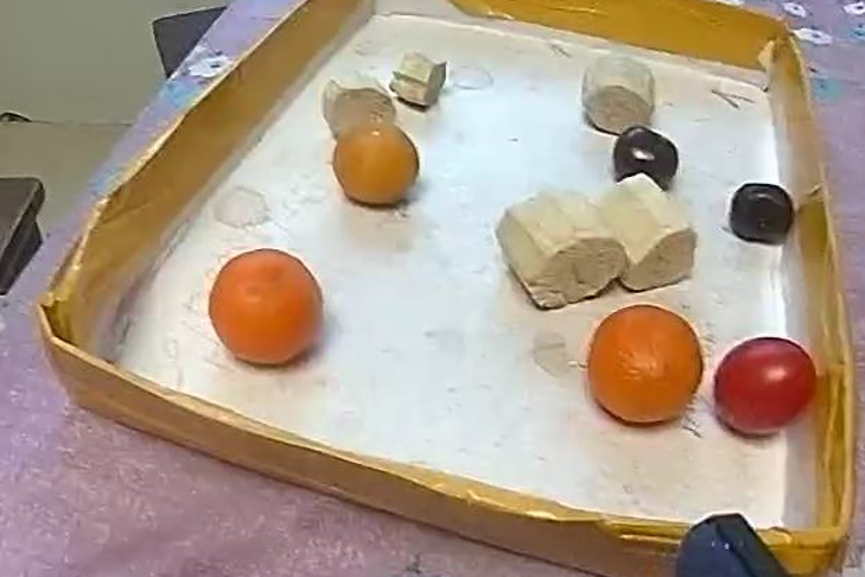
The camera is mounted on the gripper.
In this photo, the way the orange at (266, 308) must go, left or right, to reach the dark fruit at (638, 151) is right.
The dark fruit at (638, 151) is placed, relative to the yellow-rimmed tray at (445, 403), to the right in this shot.
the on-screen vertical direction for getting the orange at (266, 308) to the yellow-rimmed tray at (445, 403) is down
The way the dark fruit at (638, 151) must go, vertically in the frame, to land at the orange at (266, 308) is down.
